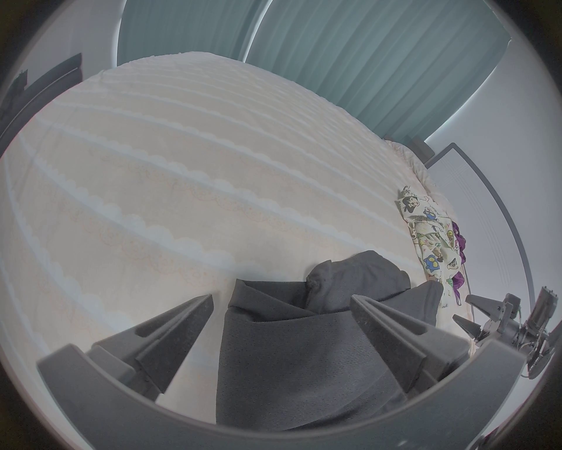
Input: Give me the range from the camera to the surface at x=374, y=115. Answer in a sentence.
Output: The distance from the camera to the surface at x=374, y=115 is 1.042 metres.
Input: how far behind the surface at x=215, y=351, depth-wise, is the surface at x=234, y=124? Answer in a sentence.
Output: The surface at x=234, y=124 is more remote from the camera than the surface at x=215, y=351 by 0.139 metres.
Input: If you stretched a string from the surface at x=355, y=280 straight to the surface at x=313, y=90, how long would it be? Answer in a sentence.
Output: Going straight from the surface at x=355, y=280 to the surface at x=313, y=90 covers 1.435 metres.
